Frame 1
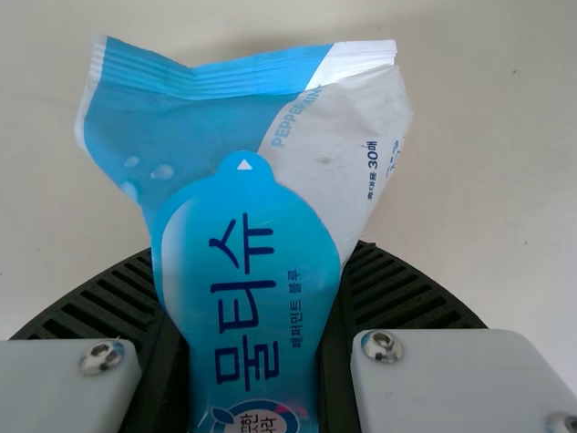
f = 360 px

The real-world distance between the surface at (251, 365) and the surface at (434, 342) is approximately 40 mm.
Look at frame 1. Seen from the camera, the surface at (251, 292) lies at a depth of 80 mm.
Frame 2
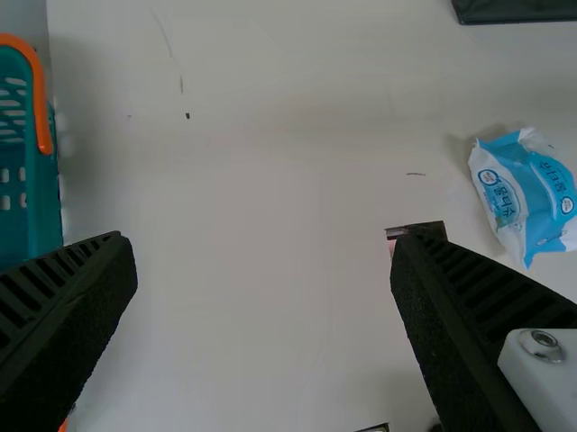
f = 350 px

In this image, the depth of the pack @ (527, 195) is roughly 351 mm.
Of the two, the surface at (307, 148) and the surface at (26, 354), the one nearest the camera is the surface at (26, 354).
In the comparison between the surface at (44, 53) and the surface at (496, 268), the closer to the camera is the surface at (496, 268).
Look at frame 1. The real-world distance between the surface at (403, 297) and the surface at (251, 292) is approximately 37 mm.
